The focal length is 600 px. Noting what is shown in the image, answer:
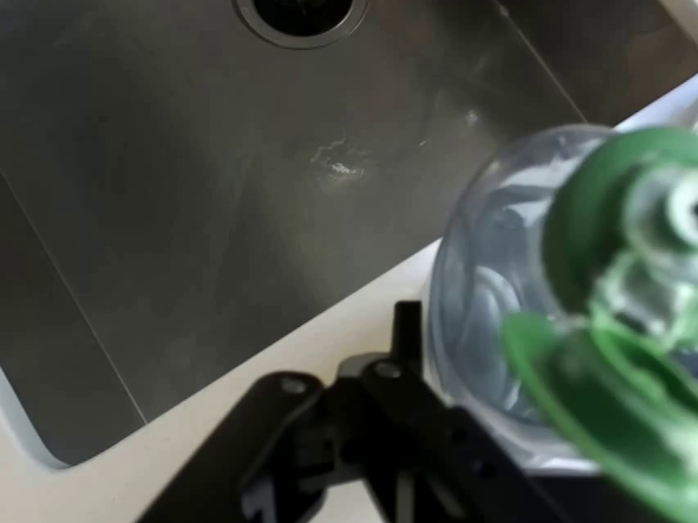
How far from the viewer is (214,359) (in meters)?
0.463

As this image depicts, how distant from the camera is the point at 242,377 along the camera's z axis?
28.8 centimetres

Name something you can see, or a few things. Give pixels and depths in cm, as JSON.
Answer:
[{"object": "steel sink", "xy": [193, 158], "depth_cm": 50.0}]

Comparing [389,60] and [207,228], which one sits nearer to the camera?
[207,228]

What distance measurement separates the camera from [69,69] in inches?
20.47

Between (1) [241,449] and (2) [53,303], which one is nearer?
(1) [241,449]

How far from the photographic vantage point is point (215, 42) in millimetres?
526

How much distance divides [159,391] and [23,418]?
0.164 meters

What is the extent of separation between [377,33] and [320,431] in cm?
47.1

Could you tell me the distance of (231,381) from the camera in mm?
288

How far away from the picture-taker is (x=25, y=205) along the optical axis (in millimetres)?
492

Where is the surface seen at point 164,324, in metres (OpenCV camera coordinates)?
(-0.138, 0.048, 0.469)

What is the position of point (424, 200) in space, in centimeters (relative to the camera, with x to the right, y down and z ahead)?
(6.2, -5.0, 48.9)

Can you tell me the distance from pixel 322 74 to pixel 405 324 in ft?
1.353

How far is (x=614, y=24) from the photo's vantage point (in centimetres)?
40.5

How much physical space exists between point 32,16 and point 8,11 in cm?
2.0

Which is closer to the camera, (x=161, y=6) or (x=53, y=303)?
(x=53, y=303)

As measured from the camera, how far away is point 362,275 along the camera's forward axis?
0.476 metres
